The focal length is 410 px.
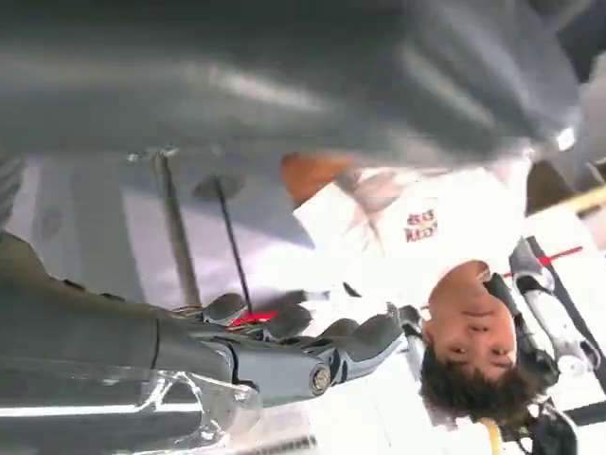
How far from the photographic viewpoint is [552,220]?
2.269 meters

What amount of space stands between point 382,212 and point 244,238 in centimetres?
246.9

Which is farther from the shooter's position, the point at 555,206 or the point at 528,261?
the point at 555,206

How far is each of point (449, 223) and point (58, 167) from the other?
3.705 ft

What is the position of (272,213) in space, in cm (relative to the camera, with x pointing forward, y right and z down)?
(301.8, -23.2, -10.1)

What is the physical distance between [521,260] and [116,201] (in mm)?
1400

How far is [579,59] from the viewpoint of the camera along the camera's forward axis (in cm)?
242.3

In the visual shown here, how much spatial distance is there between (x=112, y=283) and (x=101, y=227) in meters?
0.185

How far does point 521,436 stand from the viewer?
4.981 feet

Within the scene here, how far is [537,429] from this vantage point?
1501 millimetres

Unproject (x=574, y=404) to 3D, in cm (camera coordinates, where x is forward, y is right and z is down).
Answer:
(456.6, 293.2, 191.8)

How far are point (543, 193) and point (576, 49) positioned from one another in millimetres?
824

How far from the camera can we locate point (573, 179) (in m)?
2.287

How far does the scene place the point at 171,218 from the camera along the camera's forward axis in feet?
5.172

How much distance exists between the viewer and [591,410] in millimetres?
4504

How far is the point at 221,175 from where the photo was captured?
2.316 m

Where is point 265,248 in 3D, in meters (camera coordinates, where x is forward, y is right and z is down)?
(3.634, -0.338, 0.190)

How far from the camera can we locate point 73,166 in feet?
3.970

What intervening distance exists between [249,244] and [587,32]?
2553mm
